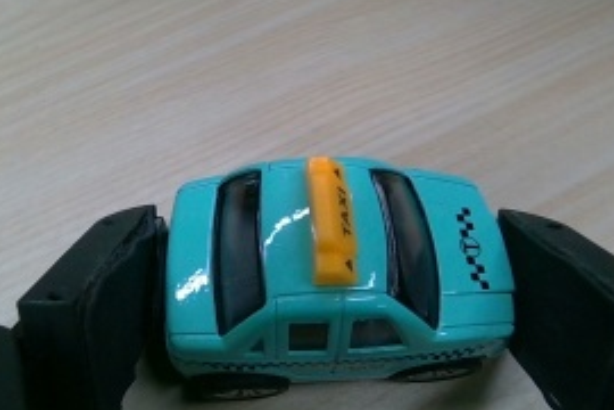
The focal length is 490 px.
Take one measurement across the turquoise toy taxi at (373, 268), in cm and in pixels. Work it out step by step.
True size ~ 5.6 cm
Edges: (166, 288), (506, 256)
Apparent size = sqrt((506 - 166)**2 + (288 - 256)**2) = 342 px
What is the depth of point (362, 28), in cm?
14.5
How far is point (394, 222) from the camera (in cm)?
8.1
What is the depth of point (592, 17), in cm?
14.9
